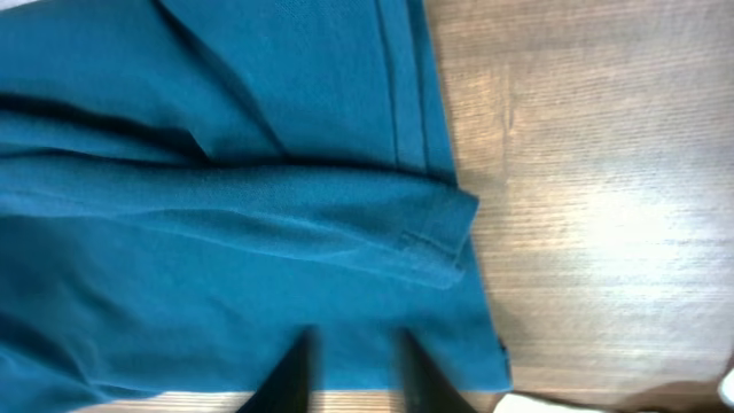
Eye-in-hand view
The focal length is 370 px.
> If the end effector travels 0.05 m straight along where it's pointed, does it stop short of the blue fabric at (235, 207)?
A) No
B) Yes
B) Yes
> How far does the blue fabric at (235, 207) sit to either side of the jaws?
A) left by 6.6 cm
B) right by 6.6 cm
A) left by 6.6 cm
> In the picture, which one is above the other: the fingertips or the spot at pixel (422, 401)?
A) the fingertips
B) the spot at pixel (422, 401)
A) the fingertips
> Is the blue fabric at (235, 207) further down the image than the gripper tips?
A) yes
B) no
B) no
